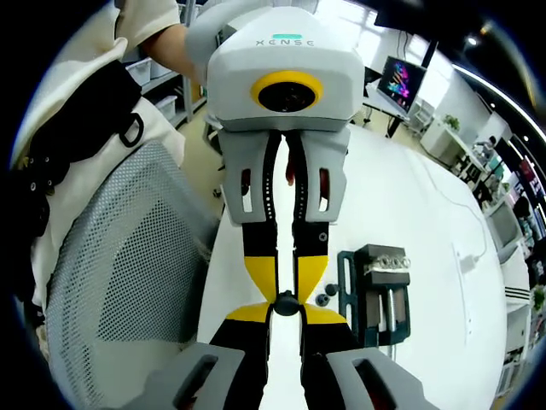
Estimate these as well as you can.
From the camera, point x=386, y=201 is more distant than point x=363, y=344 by 18.3 centimeters.
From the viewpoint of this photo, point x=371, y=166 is 42.4 centimeters away.
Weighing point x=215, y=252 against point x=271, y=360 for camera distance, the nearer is point x=271, y=360.
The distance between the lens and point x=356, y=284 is 23.5 centimeters.
